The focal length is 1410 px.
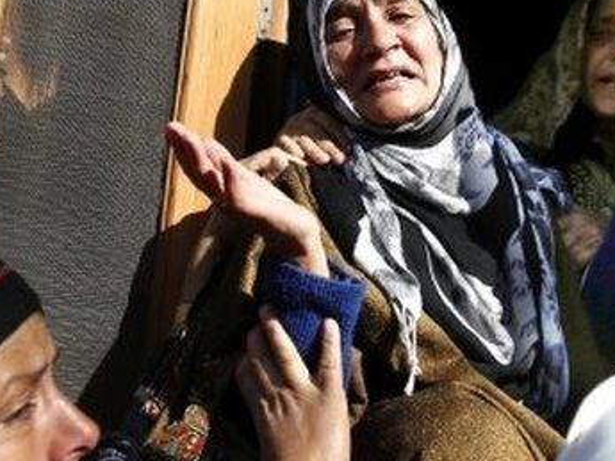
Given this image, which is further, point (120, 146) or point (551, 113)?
point (551, 113)

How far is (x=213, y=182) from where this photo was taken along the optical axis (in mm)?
2016

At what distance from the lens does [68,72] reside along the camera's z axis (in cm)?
265

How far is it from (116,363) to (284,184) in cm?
46

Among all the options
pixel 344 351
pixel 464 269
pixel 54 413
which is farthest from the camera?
pixel 464 269

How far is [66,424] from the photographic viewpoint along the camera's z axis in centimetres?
141

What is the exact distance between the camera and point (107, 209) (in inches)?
102

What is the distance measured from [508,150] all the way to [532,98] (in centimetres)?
121

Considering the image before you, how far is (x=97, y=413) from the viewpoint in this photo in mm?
2488

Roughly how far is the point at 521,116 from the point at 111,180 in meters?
1.50

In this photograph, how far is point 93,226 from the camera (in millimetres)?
2583

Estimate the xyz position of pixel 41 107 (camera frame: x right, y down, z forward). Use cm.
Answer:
(-50, -23, 261)

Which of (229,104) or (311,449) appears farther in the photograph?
(229,104)

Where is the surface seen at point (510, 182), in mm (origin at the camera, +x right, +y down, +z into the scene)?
(353, -84, 2558)

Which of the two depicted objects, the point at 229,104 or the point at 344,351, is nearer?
the point at 344,351

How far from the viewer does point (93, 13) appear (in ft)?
8.85

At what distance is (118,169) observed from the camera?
2.63m

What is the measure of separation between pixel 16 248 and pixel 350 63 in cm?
69

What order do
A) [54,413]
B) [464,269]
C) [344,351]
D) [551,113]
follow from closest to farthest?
[54,413] → [344,351] → [464,269] → [551,113]

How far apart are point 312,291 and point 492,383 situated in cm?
42

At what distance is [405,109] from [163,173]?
0.47 m

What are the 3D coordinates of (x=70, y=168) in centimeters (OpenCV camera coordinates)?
(-44, -12, 260)

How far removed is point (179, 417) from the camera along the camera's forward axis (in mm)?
1932
